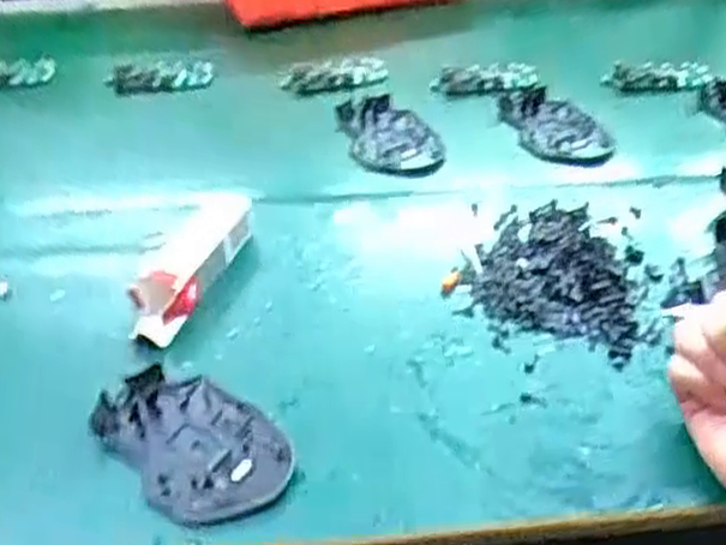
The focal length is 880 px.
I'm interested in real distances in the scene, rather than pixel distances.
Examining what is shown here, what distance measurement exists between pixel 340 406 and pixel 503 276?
14.8cm

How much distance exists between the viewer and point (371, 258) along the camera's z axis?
62.3 cm

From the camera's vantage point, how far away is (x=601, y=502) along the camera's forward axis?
0.449 m

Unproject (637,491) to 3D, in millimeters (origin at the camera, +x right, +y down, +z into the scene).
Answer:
(143, 114, 451)

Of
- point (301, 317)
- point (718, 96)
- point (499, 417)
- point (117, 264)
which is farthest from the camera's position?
point (718, 96)

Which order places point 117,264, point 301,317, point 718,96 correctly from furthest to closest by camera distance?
point 718,96, point 117,264, point 301,317

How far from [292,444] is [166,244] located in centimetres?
22.0

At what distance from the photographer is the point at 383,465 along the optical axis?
1.570ft

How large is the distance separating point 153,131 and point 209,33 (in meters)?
0.120

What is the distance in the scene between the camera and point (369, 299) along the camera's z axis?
0.591 metres

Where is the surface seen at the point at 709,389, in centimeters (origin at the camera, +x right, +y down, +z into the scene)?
(18.3, 6.2, 45.4)

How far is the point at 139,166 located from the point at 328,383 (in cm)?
56.4

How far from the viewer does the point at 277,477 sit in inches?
18.40

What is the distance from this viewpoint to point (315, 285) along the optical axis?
0.600 m

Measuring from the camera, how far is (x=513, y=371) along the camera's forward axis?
1.700 ft

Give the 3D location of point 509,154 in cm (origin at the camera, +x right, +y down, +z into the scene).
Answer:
(11.9, -9.6, 70.6)

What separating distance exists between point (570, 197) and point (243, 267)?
0.245m

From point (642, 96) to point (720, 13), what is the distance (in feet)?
0.669

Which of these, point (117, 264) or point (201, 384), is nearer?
point (201, 384)

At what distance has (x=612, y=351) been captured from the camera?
527 millimetres

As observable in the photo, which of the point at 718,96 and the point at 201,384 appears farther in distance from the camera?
the point at 718,96

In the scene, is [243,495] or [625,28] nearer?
[243,495]

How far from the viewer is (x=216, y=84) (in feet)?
2.655
